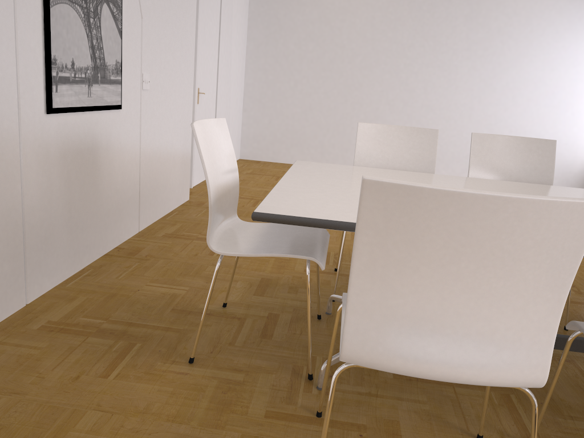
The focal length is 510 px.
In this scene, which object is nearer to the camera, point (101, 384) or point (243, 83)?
point (101, 384)

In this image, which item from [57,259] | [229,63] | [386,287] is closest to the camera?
[386,287]

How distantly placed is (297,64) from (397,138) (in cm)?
455

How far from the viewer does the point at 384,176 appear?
2.38 meters

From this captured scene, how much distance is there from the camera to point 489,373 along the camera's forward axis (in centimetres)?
114

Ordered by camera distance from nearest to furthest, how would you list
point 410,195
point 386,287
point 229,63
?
point 410,195 → point 386,287 → point 229,63

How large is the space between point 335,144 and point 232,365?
18.6 ft

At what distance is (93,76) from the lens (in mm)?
2722

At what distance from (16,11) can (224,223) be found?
1221 mm

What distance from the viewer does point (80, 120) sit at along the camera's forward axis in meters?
2.67

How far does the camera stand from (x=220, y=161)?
2.15m

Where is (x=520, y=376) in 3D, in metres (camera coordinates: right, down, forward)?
(0.52, 0.38, 1.14)

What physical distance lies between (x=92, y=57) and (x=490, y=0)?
5.84m

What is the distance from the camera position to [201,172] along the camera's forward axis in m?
5.54

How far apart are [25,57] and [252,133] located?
5.37m

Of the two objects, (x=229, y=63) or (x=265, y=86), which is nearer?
(x=229, y=63)

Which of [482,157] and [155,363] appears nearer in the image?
[155,363]

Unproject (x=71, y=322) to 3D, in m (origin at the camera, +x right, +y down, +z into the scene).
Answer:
(-0.98, 0.51, 2.24)

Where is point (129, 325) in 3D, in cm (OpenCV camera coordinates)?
(-73, 52, 226)

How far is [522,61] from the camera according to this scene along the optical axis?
6.86 metres

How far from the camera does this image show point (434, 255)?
1062mm

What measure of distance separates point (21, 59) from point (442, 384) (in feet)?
7.22

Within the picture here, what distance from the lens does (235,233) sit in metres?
2.17
